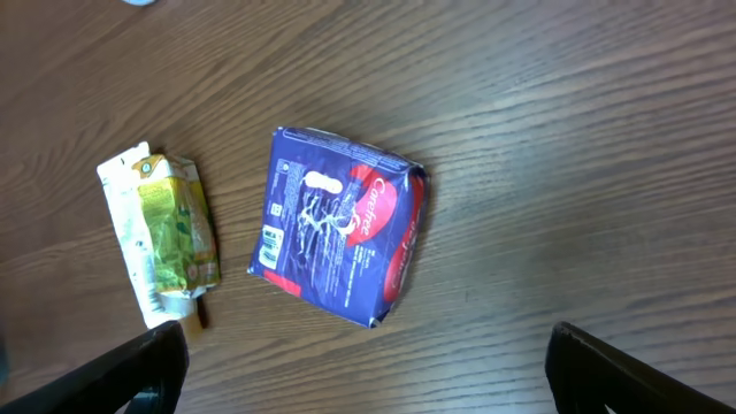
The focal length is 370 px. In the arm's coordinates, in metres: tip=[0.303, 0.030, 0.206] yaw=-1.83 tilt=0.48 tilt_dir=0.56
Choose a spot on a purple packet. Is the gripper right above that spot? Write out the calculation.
Purple packet: at (346, 190)
Spot straight below the gripper: (462, 223)
Error right in the image ≈ -0.074 m
Error up in the image ≈ 0.027 m
Image right, in the arm's axes = (cos(yaw), sin(yaw)) = (cos(-1.83), sin(-1.83)) = (-0.256, -0.967)
Image up, in the arm's axes = (-sin(yaw), cos(yaw)) = (0.967, -0.256)
Move = error right × image right + error up × image up = -0.074 × (-0.256, -0.967) + 0.027 × (0.967, -0.256) = (0.045, 0.065) m
New position = tip + move = (0.303, 0.030) + (0.045, 0.065) = (0.348, 0.095) m
Distance to move = √(0.045² + 0.065²) = 0.079 m
Lined up (within 0.02 m)? 0.079 ≥ 0.02, so no
